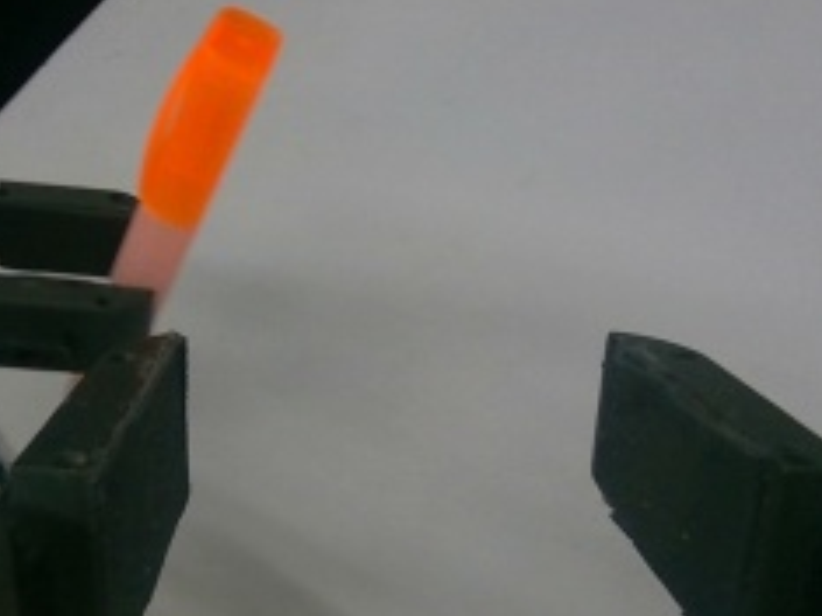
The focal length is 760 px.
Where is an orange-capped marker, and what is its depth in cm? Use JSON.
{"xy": [197, 124], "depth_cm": 15.0}
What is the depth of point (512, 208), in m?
0.274
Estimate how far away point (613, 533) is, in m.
0.199
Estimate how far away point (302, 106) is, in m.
0.363
